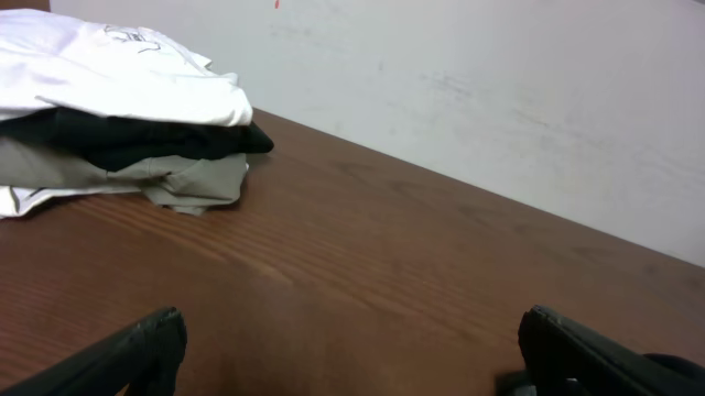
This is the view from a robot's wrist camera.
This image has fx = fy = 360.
For the fingertips to meet the white garment at (106, 70), what sideways, vertical and forward/back shift is required?
Left 0.207 meters, up 0.038 meters and forward 0.240 meters.
Is the beige cloth at (187, 185) less than 0.5 meters from where the fingers end? True or false?
True.
How far apart are the jaw tips and the black fabric at (114, 141)?
0.278 meters.
